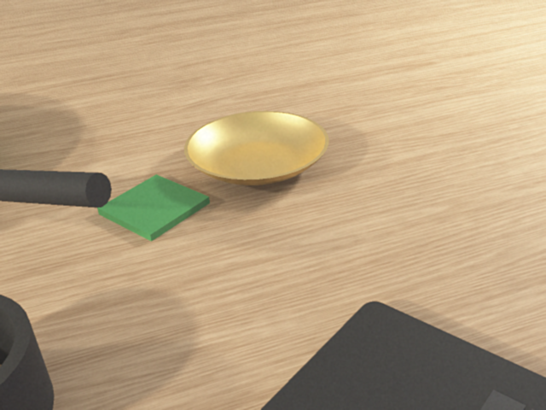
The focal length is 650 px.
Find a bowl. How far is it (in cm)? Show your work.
Pixel: (256, 147)
Endpoints: (184, 148), (327, 148)
Size in the image = 327 − 184 = 143 px
True size ≈ 11.6 cm
Distance from the camera = focal length × true size ÷ size in the image = 650 × 11.6 ÷ 143 = 52.7 cm
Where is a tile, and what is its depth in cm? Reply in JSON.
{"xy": [153, 207], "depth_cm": 48.5}
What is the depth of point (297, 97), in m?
0.651
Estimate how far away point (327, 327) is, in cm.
37.8
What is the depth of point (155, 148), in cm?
57.7
